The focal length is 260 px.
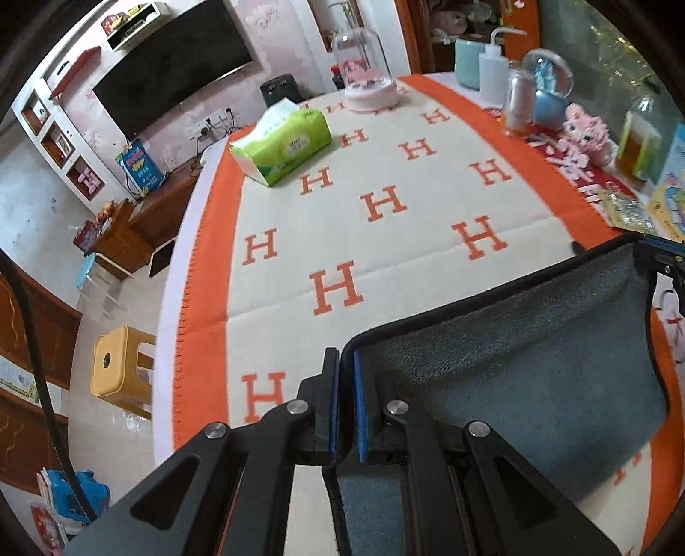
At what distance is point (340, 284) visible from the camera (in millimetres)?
243

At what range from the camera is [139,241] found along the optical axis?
1.653 meters

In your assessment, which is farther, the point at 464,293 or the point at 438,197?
the point at 438,197

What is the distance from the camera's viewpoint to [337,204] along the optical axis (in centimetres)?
29.9

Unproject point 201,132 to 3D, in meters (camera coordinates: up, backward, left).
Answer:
(1.165, -1.496, 1.038)

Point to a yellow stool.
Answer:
(120, 368)

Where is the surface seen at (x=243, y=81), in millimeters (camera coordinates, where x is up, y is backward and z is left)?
(1419, -1283, 661)

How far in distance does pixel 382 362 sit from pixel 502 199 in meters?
0.238

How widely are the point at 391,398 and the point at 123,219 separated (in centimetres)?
231.3

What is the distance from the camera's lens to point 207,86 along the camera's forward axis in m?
1.226

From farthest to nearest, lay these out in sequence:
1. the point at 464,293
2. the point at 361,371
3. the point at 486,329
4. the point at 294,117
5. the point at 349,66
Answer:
the point at 349,66 > the point at 294,117 > the point at 464,293 > the point at 486,329 > the point at 361,371

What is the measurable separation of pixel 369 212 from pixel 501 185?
0.165 meters

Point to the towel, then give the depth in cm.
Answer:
(526,372), 13.1 cm

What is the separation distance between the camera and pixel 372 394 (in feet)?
0.277

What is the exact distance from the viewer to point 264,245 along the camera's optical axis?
29.8 centimetres

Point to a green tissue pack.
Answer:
(283,146)

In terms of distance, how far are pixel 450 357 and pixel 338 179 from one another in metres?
0.272

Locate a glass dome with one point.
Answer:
[363,73]

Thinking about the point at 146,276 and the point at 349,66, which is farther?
the point at 146,276

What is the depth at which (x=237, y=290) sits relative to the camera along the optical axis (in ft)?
0.902

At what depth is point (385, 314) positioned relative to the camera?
217mm
